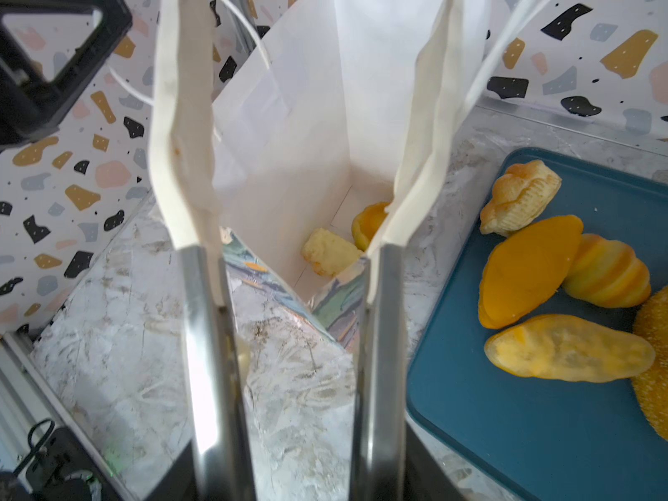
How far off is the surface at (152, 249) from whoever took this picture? about 45.8 centimetres
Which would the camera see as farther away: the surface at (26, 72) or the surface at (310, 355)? the surface at (310, 355)
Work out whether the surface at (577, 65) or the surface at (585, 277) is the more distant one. the surface at (577, 65)
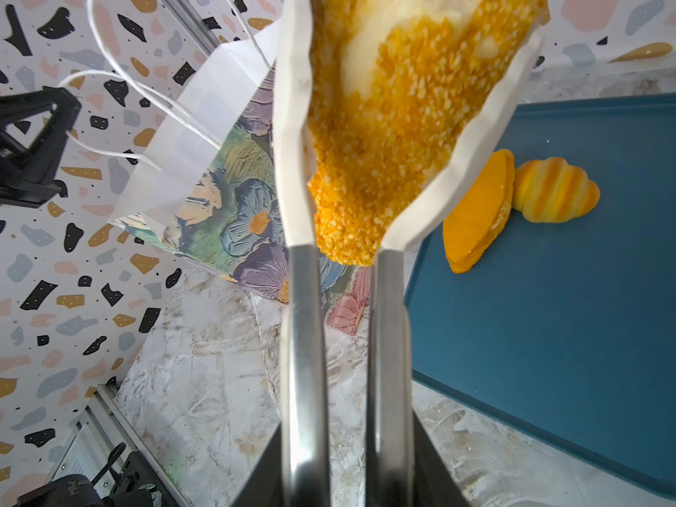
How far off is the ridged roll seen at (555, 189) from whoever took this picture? about 28.9 centimetres
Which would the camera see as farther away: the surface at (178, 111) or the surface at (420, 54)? the surface at (178, 111)
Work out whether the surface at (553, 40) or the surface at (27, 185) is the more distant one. the surface at (553, 40)
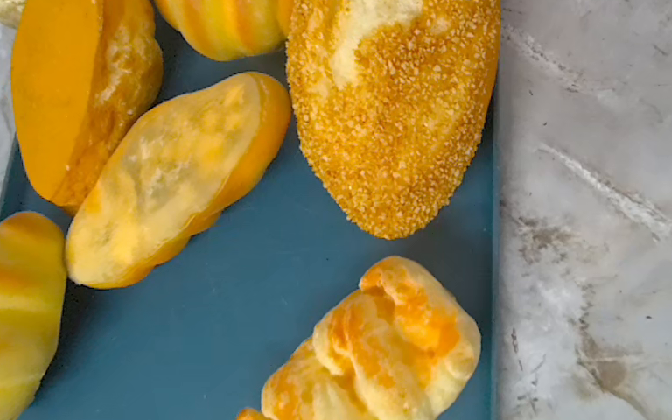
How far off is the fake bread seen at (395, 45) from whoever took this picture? about 23.4 centimetres
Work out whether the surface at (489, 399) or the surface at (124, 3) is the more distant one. the surface at (124, 3)
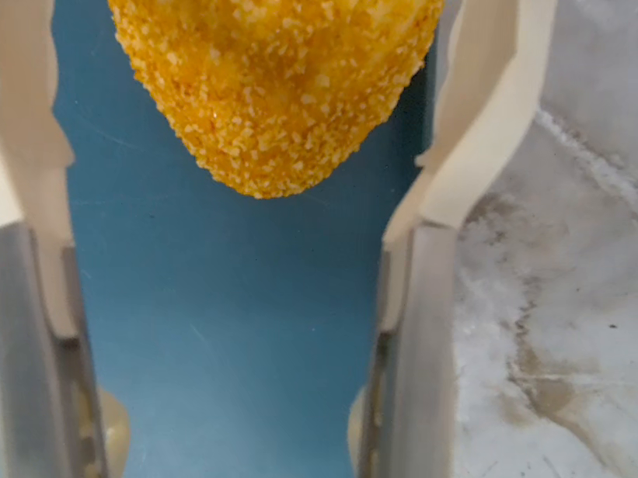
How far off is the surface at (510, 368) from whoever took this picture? about 17.6 centimetres
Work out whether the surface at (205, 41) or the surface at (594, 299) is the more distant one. the surface at (594, 299)
